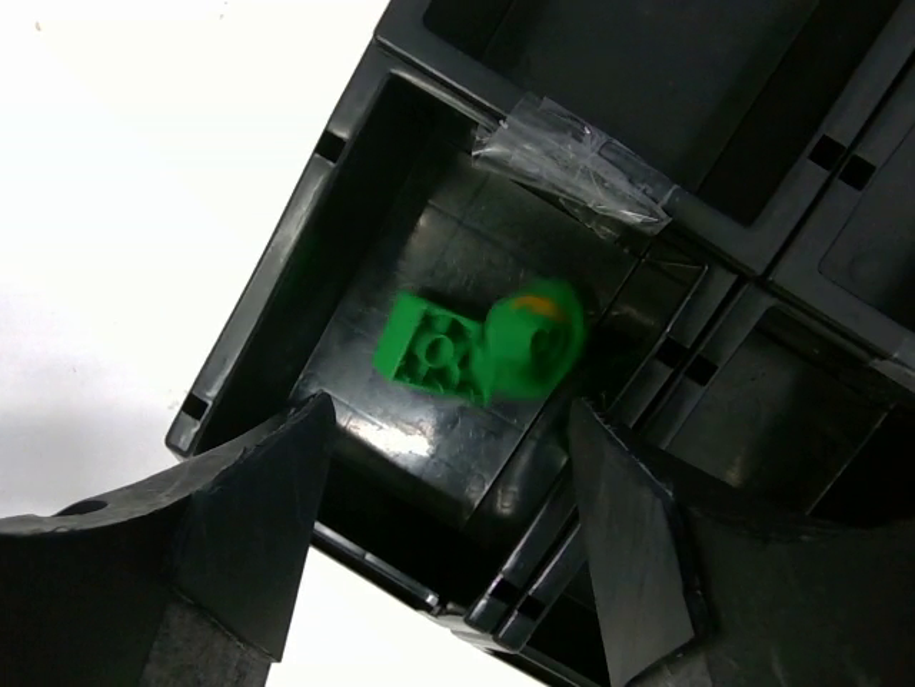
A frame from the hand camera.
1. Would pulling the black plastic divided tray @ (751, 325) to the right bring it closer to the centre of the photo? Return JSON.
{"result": "no"}
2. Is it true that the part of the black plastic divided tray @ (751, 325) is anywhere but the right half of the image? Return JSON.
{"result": "no"}
